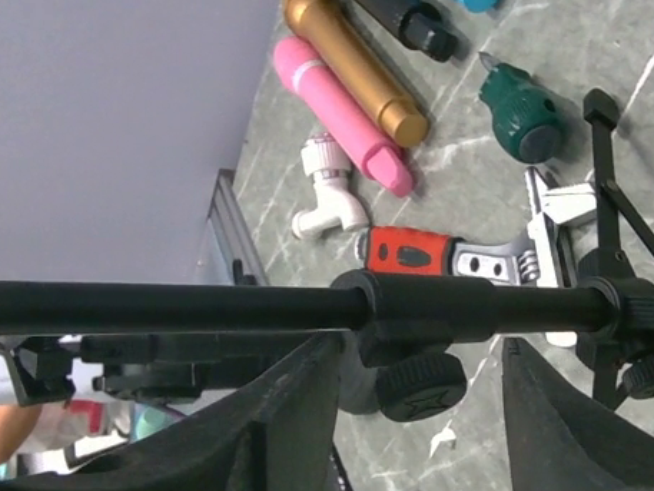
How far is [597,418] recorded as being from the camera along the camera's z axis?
0.085 m

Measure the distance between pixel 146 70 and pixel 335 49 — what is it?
0.345 metres

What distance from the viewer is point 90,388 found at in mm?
563

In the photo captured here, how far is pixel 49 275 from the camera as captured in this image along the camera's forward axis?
87.3 cm

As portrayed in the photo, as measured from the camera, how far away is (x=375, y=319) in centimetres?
14.4

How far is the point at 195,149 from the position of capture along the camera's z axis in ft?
2.722

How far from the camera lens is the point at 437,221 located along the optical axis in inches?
15.79

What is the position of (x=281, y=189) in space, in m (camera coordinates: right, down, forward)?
(-0.044, -0.057, 0.666)

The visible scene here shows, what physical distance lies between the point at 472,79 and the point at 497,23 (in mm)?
35

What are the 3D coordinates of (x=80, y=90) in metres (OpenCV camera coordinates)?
(-0.266, -0.170, 0.750)

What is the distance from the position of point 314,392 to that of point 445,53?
311 mm

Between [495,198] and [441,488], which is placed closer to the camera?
[495,198]

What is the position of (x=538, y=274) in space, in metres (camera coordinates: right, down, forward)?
(0.104, 0.014, 0.294)

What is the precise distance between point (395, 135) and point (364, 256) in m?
0.097

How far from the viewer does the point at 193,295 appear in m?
0.135

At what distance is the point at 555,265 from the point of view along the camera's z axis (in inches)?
11.16

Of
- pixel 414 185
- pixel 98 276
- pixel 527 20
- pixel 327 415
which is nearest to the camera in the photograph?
pixel 327 415

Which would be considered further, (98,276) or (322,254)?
(98,276)

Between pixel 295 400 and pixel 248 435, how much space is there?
0.021 m

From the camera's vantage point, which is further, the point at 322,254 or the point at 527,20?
the point at 322,254

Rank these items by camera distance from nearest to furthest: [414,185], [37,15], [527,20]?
[527,20]
[414,185]
[37,15]

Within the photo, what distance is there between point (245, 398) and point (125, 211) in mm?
786

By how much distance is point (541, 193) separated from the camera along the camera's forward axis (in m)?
0.299
